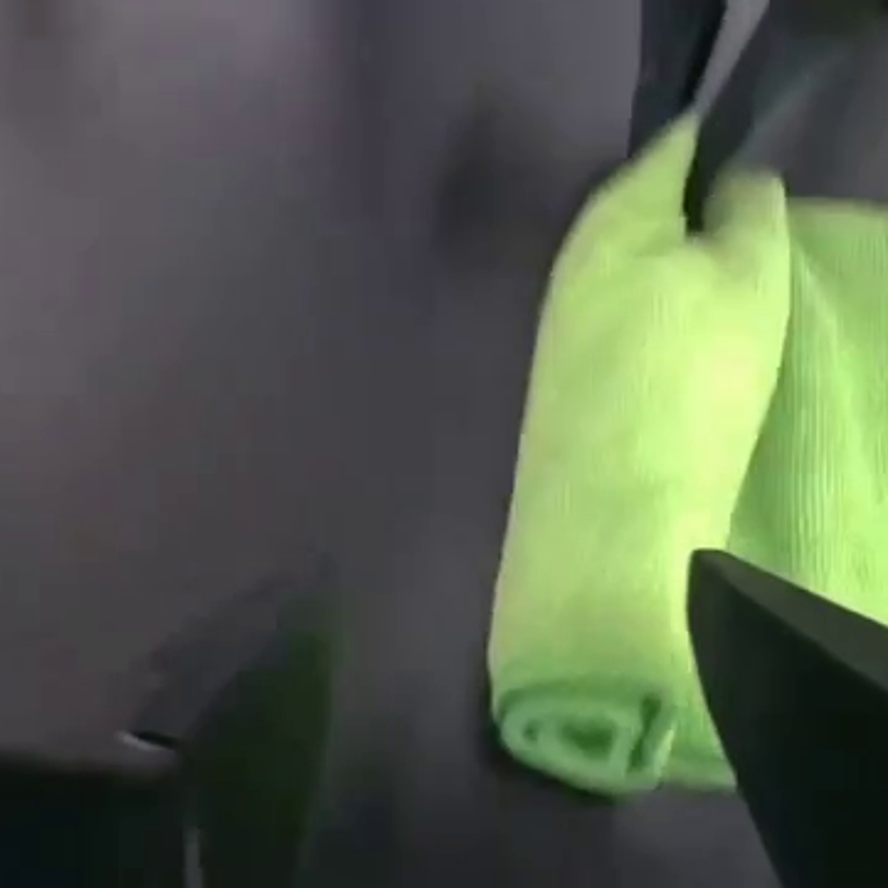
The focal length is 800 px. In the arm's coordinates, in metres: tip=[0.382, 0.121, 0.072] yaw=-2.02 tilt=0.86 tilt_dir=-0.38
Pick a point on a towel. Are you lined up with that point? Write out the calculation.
Towel: pixel (869, 395)
Spot straight below the gripper: (509, 667)
Offset right in the image ≈ 0.092 m
Offset up in the image ≈ 0.070 m
Image right, in the arm's axes = (cos(yaw), sin(yaw)) = (cos(-2.02), sin(-2.02)) = (-0.434, -0.901)
Image up, in the arm's axes = (-sin(yaw), cos(yaw)) = (0.901, -0.434)
Move = offset right * image right + offset up * image up = 0.092 * (-0.434, -0.901) + 0.070 * (0.901, -0.434) = (0.023, -0.113) m
Target = tip + move = (0.382, 0.121) + (0.023, -0.113) = (0.405, 0.008) m
Length of the move = sqrt(0.023^2 + (-0.113)^2) = 0.115 m
Lined up (within 0.02 m)? 0.115 >= 0.02, so no
